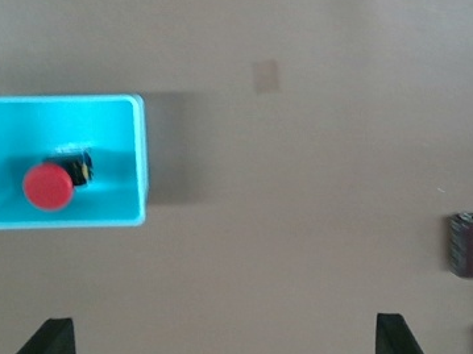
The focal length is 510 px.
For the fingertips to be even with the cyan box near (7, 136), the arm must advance 12.3in.
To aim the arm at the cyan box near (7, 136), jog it 8.9in to the left and 1.4in up.
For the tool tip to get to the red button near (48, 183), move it 6.3in to the left, 0.1in up and 9.6in forward.
